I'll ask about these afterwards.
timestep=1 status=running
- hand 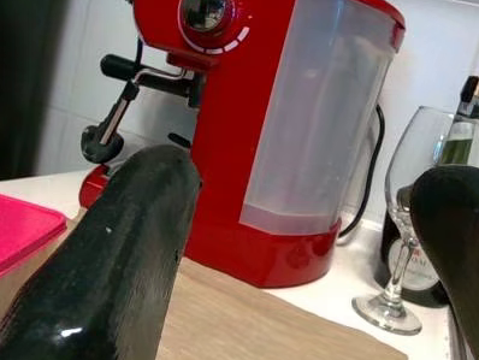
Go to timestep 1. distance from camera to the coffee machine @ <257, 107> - 0.43 m
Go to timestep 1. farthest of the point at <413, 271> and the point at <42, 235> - the point at <413, 271>
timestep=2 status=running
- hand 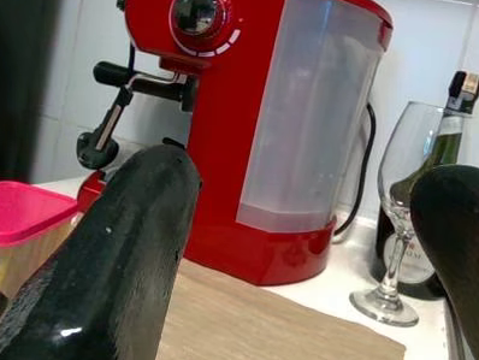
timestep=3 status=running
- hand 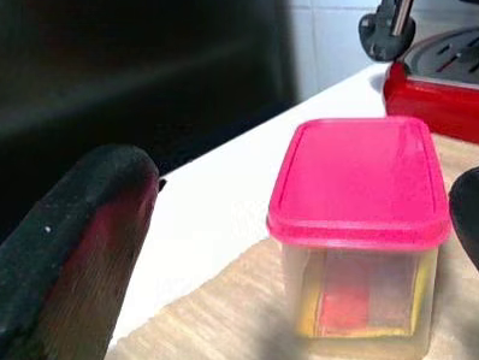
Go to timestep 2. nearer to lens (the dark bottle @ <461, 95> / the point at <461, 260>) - the point at <461, 260>
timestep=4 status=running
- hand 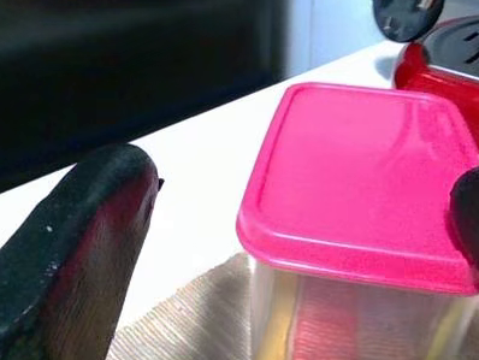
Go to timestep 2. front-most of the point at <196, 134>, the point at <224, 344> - the point at <224, 344>
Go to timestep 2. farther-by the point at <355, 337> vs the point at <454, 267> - 0.31 m
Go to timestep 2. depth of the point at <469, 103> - 0.49 m
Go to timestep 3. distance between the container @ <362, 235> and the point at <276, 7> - 0.53 m
